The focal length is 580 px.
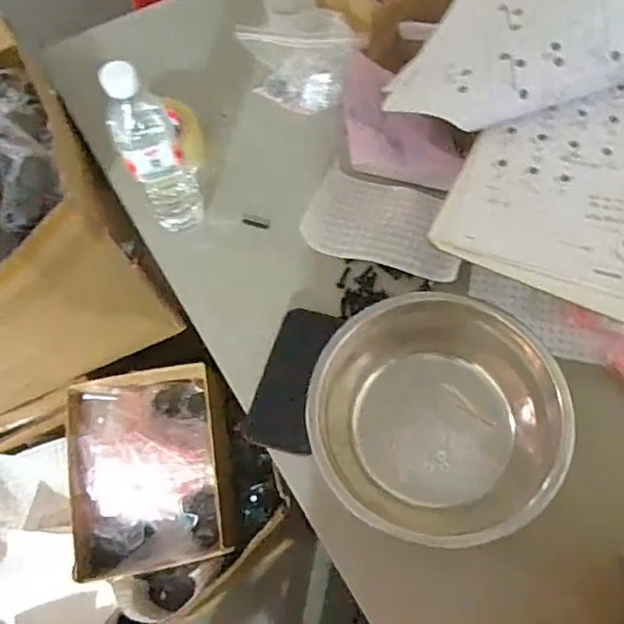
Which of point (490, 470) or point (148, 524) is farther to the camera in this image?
point (148, 524)

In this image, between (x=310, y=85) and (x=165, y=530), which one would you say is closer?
(x=310, y=85)

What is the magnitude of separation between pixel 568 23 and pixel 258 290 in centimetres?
45.1

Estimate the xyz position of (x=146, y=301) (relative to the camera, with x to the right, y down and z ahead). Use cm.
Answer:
(-25.7, -1.6, 93.0)

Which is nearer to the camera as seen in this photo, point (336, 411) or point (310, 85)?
point (336, 411)

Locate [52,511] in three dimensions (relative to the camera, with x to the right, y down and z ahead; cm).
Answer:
(-46.2, 35.9, 106.7)

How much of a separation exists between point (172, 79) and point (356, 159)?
293 millimetres

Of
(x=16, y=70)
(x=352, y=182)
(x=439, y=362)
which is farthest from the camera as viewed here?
(x=16, y=70)

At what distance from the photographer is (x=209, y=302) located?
2.231 feet

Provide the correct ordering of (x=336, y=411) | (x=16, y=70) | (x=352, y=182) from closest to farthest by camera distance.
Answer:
(x=336, y=411) → (x=352, y=182) → (x=16, y=70)

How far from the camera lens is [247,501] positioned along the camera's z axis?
102.2 centimetres

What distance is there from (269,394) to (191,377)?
0.470 metres

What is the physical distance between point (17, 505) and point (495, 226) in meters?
0.954

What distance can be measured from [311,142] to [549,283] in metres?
0.374

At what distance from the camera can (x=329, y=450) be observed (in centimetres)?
56.2

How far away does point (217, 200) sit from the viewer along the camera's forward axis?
0.774 m

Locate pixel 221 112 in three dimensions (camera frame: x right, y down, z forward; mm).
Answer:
(-126, -284, 840)

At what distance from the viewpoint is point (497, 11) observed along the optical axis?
67.5cm

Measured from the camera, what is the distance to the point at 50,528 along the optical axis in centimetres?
105.0

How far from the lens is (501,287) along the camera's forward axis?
0.682 meters

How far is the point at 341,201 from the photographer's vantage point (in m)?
0.748

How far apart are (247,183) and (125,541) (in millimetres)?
625

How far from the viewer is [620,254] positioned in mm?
562
